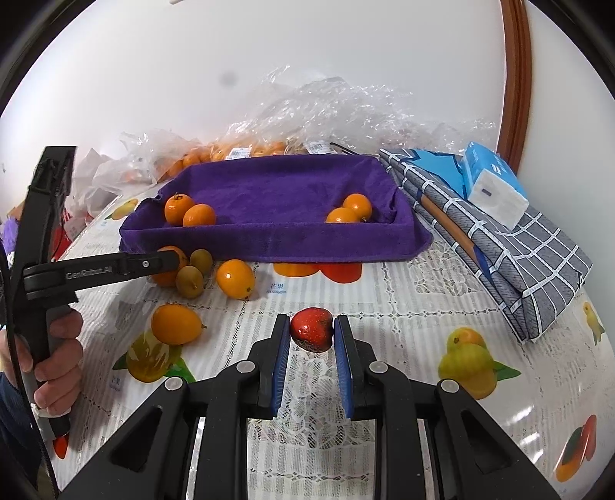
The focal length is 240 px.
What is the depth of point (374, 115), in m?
0.416
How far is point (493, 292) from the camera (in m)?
0.176
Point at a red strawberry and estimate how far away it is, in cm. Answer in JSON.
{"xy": [311, 335], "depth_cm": 10.9}
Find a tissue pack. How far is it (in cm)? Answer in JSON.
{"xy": [494, 189], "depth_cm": 22.8}
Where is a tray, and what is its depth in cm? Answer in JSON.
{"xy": [268, 241], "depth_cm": 21.2}
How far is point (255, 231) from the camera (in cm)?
20.9
